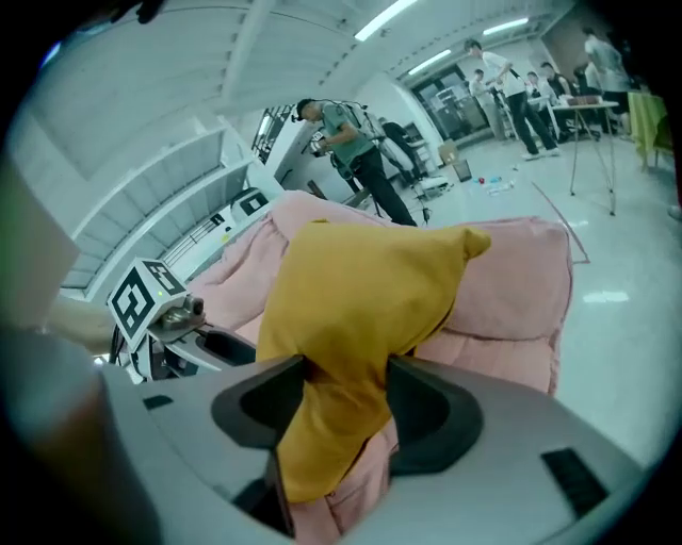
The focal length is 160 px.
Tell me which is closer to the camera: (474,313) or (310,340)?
(310,340)

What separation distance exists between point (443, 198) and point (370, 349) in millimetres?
2523

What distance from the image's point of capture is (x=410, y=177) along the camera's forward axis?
11.334 feet

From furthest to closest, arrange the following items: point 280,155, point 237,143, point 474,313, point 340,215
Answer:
1. point 280,155
2. point 237,143
3. point 340,215
4. point 474,313

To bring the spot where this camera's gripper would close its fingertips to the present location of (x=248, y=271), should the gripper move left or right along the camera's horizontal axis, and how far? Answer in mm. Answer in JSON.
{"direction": "left", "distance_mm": 290}

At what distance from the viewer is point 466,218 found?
129.6 centimetres

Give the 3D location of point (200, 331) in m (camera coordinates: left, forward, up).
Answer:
(0.195, 0.164, -0.074)

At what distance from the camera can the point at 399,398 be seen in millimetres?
70

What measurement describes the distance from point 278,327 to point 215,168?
2227 millimetres

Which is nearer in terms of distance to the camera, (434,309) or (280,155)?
(434,309)

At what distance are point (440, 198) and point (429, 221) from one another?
0.682 metres

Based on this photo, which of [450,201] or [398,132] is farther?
[398,132]

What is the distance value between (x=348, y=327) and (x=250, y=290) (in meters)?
0.451

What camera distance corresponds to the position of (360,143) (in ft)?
4.035

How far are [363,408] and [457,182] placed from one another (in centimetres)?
303.8

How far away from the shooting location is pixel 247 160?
40.59 inches

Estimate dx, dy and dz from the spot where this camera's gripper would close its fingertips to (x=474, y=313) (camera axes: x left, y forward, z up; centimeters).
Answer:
(-18.8, 8.4, 0.0)

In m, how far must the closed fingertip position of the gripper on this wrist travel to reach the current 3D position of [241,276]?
0.455

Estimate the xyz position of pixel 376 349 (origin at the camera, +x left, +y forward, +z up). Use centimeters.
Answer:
(-1.7, 8.5, -4.1)

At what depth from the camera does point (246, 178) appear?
1.261m

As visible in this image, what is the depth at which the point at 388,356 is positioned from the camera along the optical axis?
85mm

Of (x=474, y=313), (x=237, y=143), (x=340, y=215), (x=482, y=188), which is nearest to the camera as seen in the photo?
(x=474, y=313)

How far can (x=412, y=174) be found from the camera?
3387 mm

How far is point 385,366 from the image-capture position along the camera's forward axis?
85mm

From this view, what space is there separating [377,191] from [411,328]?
1.663m

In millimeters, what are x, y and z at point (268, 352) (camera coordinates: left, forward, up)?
(56, 102, -55)

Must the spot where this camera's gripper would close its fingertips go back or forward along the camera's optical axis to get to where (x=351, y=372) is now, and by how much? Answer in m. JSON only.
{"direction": "back", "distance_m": 0.020}
